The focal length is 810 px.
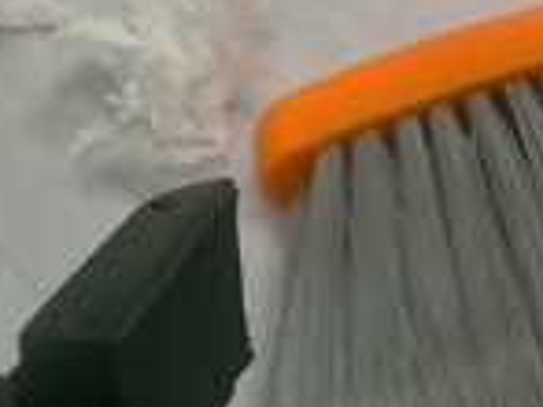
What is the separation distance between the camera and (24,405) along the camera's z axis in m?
0.07

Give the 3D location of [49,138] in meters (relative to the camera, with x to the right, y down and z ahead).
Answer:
(-0.046, -0.014, 0.183)

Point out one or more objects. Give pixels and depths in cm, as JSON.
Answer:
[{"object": "bristles", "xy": [518, 246], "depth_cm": 13.6}]

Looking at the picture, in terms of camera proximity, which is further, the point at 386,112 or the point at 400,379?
the point at 386,112

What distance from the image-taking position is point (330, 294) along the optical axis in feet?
0.47

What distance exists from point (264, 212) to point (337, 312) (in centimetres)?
3.1

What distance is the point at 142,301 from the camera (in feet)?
0.25

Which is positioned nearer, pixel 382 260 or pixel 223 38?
pixel 382 260

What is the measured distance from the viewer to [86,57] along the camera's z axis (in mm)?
185

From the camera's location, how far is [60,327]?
7.3 centimetres

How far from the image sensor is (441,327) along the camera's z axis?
0.434 ft

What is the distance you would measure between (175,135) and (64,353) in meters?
0.10

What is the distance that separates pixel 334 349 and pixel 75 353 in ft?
0.24

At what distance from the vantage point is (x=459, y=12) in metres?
0.19

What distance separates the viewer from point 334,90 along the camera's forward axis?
0.521ft

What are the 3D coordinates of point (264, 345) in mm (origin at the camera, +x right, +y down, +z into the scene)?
(-1, 26, 149)

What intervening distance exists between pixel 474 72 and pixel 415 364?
5.9 centimetres

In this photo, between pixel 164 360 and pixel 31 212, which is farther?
pixel 31 212
